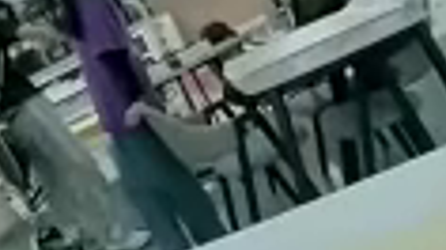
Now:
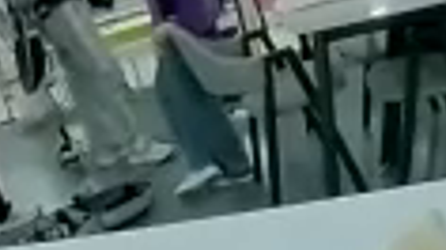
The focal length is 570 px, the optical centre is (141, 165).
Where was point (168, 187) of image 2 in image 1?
out of view
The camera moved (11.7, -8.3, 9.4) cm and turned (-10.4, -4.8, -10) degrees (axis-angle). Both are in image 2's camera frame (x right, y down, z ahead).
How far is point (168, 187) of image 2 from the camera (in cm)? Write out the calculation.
Same point in image 1: out of view, so can't triangulate
Depth by eye ≈ 273.9 cm
